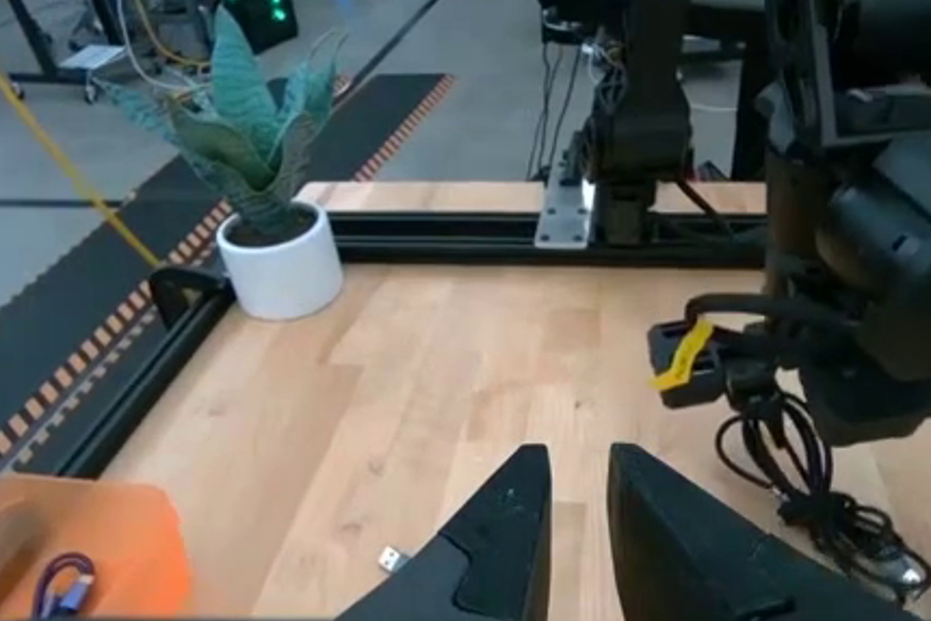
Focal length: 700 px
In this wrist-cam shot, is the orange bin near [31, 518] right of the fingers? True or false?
False.
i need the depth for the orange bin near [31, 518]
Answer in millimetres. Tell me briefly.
About 430 mm from the camera.
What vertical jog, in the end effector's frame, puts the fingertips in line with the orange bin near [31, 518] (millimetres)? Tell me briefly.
It's 180 mm down.
